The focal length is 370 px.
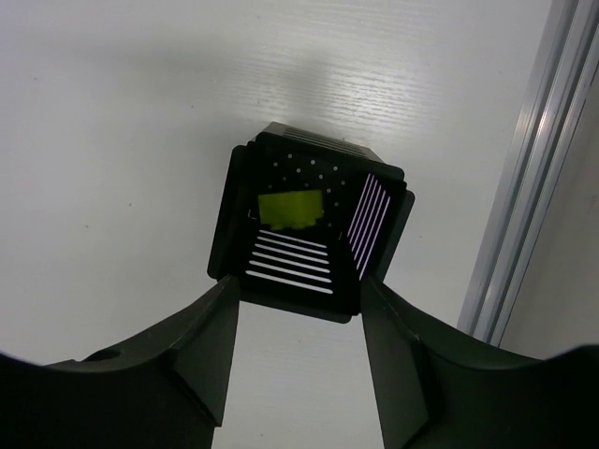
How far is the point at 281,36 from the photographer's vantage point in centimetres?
24.1

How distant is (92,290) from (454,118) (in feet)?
1.04

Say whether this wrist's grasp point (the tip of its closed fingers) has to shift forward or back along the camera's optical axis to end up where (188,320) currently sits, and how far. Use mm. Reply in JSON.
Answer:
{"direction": "back", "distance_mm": 53}

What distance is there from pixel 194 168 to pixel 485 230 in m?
0.23

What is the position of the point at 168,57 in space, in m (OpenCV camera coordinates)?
(-0.092, -0.115, 0.245)

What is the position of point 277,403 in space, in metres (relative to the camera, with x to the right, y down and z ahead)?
(-0.028, 0.167, 0.350)

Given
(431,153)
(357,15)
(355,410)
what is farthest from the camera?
(355,410)

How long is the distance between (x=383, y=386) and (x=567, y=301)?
258 mm

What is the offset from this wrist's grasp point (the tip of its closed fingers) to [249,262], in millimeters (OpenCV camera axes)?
(-30, -3, 61)

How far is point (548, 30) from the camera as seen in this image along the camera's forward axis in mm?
241

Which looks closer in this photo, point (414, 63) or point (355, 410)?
point (414, 63)

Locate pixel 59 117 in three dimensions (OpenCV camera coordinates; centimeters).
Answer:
(-17.5, -7.9, 25.9)

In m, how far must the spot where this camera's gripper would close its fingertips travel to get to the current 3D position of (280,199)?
0.10

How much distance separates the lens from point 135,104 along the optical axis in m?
0.26

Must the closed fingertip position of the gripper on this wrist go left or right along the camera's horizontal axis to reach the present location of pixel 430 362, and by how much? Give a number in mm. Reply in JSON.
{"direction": "right", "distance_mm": 26}

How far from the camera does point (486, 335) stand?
1.077 feet

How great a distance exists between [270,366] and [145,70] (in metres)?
0.26

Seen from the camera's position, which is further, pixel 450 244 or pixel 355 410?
pixel 355 410

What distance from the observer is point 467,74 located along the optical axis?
9.81 inches

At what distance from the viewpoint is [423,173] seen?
0.897 ft

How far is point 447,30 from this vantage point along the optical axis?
0.24m

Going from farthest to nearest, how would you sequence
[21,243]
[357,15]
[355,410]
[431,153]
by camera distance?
[355,410] > [21,243] > [431,153] > [357,15]

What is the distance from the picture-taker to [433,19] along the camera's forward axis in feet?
0.78

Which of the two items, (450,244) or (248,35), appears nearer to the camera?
(248,35)

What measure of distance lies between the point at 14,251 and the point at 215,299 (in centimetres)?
27.7

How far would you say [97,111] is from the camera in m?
0.26
